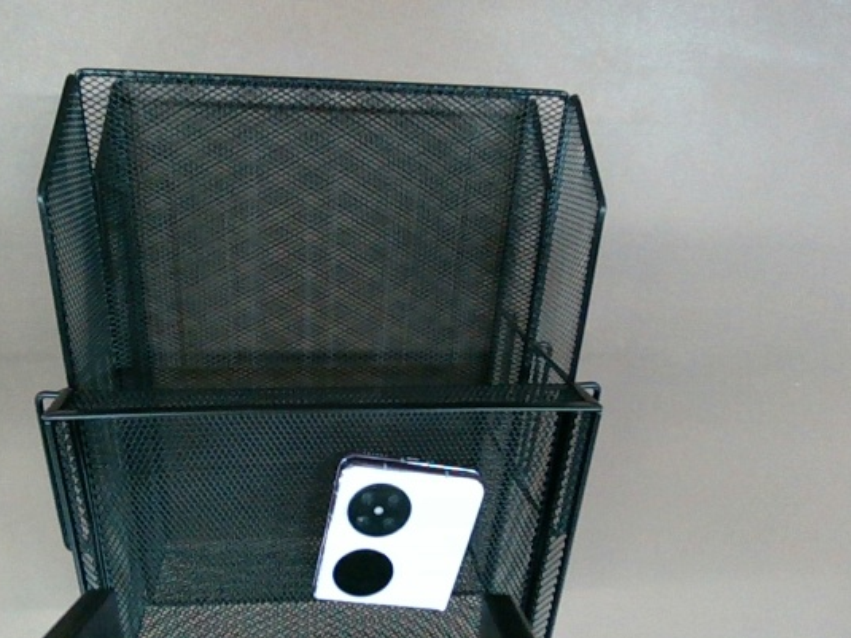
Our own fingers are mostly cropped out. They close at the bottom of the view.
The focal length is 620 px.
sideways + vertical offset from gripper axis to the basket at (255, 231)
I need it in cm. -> left: 4.4 centimeters and up: 12.9 centimeters
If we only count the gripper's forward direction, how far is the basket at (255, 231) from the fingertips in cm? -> 23.7 centimeters
